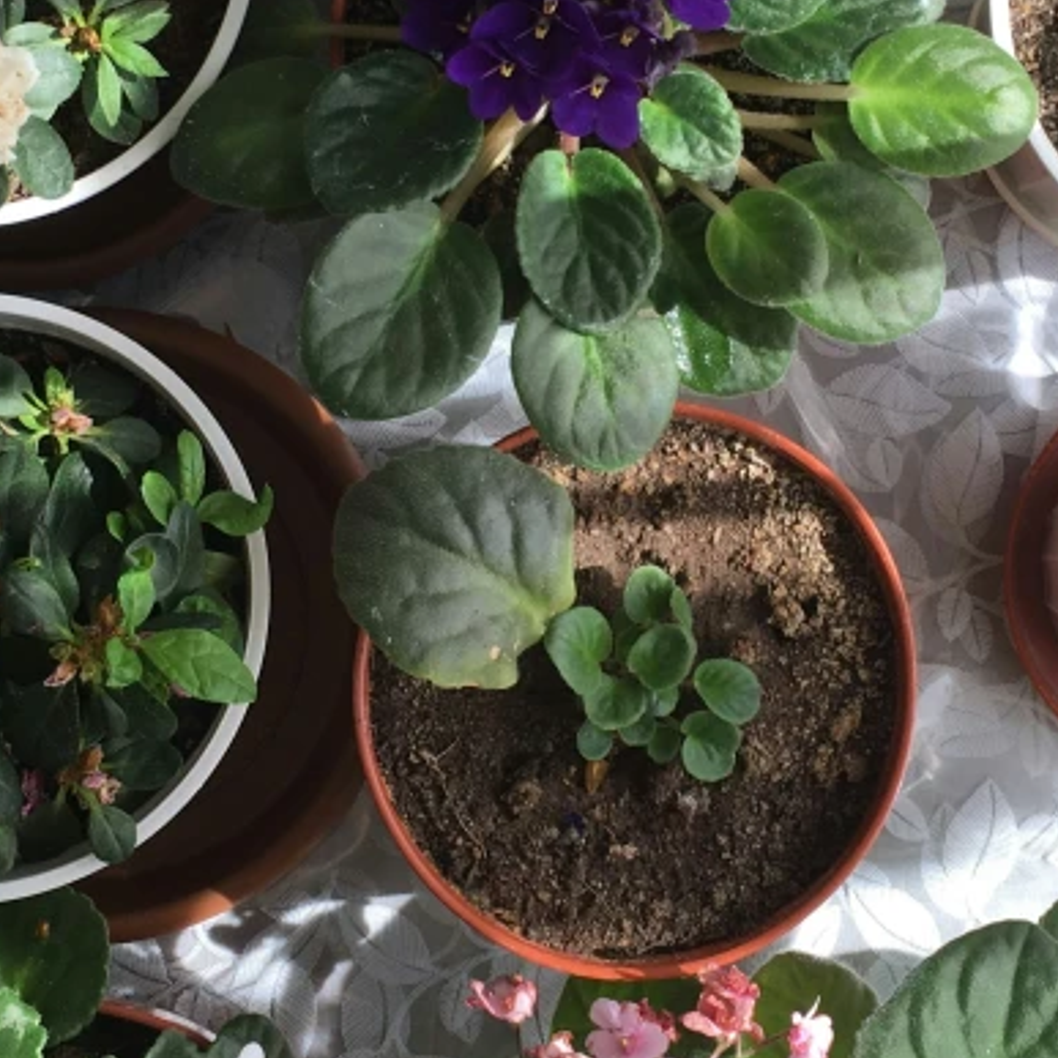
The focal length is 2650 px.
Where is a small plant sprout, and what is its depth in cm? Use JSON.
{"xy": [652, 682], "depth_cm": 58.0}
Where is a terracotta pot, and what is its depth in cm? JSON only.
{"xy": [807, 898], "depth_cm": 59.6}
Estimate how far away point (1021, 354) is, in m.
0.66
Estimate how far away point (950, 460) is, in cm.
65.7
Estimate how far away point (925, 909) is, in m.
0.65
